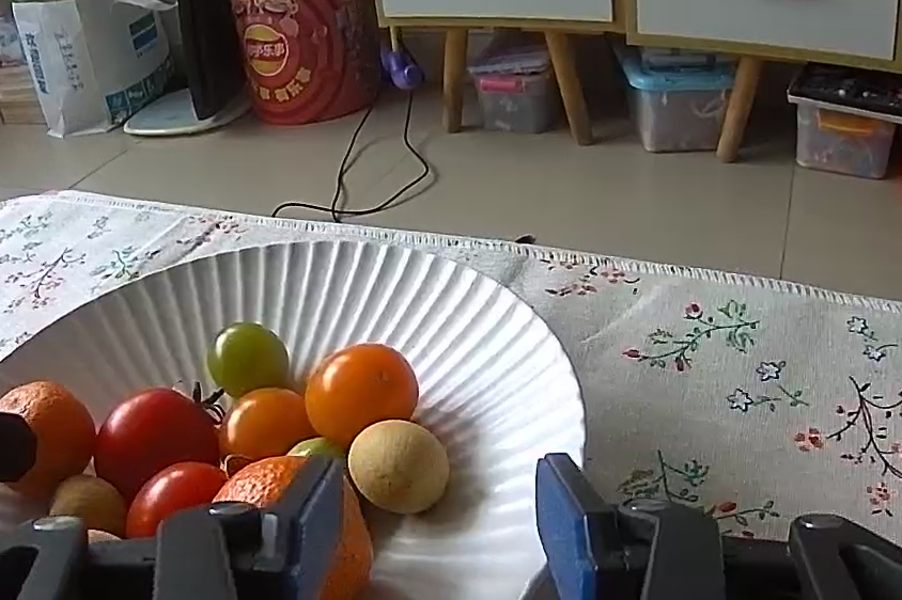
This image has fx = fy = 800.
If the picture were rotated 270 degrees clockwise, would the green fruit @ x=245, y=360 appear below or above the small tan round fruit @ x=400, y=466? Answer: Below.
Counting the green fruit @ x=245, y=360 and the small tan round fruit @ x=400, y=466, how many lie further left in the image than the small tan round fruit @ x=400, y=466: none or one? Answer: One.
